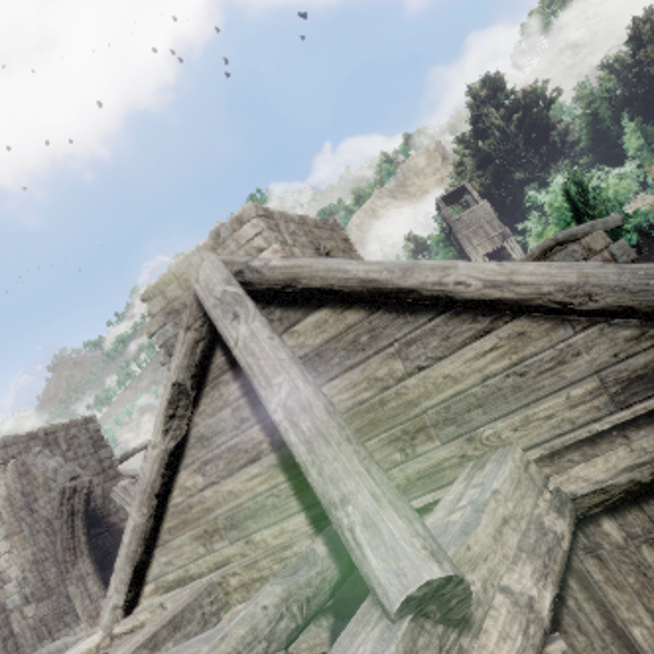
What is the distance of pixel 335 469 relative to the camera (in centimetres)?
388

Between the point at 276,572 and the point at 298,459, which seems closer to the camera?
the point at 298,459

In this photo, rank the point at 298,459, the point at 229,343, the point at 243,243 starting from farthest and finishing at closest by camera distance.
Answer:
1. the point at 243,243
2. the point at 229,343
3. the point at 298,459

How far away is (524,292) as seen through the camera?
18.8 ft

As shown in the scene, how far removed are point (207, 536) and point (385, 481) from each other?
4681 mm

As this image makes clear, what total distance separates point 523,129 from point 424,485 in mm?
54351

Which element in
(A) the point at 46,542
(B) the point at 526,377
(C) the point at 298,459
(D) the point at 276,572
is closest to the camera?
(C) the point at 298,459

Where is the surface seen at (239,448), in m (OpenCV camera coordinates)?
(-1.07, 1.43, 7.36)

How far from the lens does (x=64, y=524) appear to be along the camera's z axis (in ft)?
60.6

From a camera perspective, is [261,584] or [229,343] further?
[261,584]

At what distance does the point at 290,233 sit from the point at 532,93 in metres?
44.2

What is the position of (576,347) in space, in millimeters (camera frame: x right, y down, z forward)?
(2027, 177, 5748)

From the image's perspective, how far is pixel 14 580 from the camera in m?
19.1

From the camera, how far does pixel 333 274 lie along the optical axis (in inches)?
252

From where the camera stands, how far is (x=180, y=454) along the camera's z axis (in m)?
7.75

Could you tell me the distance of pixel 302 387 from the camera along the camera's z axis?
460 cm

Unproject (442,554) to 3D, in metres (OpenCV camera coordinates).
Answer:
(0.55, 1.15, 3.33)

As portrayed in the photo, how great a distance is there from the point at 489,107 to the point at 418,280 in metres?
55.3

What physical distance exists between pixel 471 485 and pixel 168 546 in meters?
4.50

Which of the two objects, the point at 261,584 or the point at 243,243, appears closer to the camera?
the point at 261,584

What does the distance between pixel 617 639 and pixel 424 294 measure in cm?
355

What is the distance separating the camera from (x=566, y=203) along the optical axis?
33932 millimetres

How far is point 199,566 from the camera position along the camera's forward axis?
784cm
